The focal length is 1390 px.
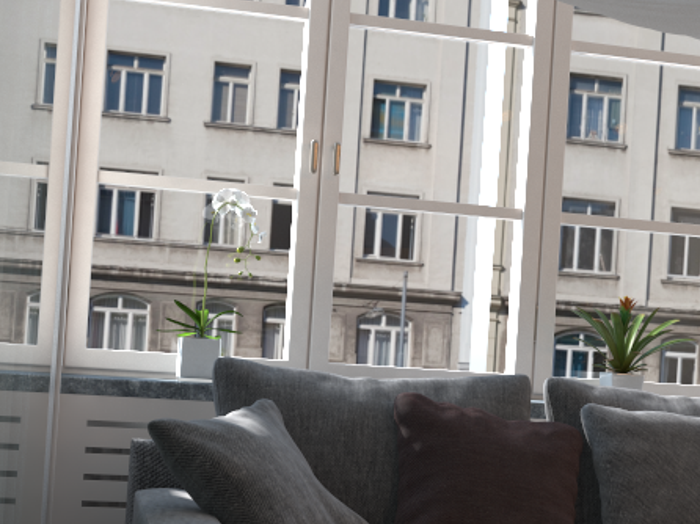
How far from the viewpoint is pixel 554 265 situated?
13.8 ft

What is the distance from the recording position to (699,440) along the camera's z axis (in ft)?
11.3

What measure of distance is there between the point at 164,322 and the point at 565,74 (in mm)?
56614

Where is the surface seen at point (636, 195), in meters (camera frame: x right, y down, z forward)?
(11.19, -2.60, 53.82)

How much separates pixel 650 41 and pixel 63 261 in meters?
52.8

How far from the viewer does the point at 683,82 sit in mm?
53553

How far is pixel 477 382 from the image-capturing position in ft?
11.7

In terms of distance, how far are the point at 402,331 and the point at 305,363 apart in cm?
5417

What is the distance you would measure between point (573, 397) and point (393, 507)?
1.97ft

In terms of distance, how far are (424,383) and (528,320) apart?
745mm

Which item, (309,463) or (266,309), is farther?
(266,309)

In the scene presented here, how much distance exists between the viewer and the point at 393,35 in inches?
2329

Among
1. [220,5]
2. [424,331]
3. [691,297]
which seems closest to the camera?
[220,5]

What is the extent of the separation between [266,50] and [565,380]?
57487 millimetres

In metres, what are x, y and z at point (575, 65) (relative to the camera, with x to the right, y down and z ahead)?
(8.92, -7.78, 54.96)

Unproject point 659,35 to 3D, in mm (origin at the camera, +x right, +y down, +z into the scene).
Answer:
(12081, -8824, 53965)

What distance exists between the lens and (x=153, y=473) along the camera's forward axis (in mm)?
3397

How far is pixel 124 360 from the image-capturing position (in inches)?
156

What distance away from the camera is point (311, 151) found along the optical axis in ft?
13.3

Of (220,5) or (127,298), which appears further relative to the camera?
(127,298)

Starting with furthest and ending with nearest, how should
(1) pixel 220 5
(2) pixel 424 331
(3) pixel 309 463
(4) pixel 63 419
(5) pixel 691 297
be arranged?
1. (2) pixel 424 331
2. (5) pixel 691 297
3. (1) pixel 220 5
4. (4) pixel 63 419
5. (3) pixel 309 463

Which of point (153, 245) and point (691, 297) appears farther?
point (153, 245)

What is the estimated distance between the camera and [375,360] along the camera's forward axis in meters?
58.2
